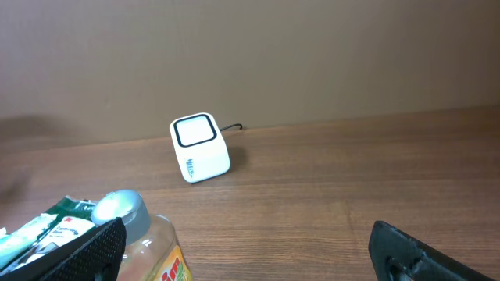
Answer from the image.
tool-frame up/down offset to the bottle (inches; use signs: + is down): 3
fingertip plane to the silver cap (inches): 2
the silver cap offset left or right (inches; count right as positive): -3
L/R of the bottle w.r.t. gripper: left
